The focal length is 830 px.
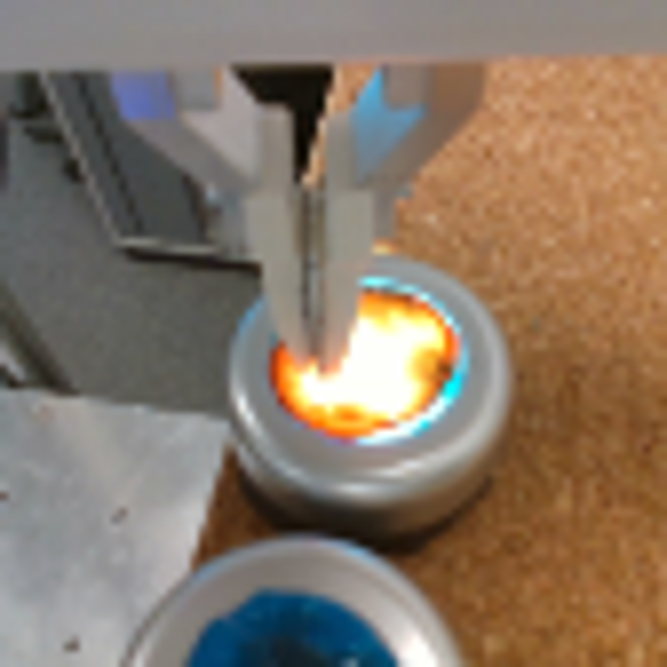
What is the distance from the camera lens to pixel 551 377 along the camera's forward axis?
0.744 feet

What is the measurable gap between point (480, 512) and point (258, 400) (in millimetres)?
64

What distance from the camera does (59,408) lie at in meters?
0.73

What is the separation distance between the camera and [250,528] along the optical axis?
20.8 cm

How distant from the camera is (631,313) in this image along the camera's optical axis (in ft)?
0.78

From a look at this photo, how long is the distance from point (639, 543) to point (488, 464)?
0.04m

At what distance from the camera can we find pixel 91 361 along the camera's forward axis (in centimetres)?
179.9

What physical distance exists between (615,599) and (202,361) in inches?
63.64

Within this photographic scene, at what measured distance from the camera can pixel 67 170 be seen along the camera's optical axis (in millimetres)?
2069

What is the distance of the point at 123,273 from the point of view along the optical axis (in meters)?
1.92

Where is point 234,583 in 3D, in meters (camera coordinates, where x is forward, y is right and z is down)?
(0.161, -0.020, 0.048)

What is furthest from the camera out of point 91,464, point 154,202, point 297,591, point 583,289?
point 154,202

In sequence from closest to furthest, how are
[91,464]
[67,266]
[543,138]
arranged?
[543,138], [91,464], [67,266]

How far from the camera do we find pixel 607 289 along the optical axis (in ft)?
0.79

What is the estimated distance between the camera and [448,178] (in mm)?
270

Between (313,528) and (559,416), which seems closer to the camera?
(313,528)

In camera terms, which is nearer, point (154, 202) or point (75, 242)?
point (154, 202)

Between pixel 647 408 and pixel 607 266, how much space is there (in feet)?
0.16

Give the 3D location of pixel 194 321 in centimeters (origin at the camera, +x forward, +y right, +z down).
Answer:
(183.2, -32.1, -3.0)

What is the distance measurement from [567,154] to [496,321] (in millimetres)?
98

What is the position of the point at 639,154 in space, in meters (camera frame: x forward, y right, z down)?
(0.269, 0.095, -0.058)

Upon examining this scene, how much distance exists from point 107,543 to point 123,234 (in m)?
1.34
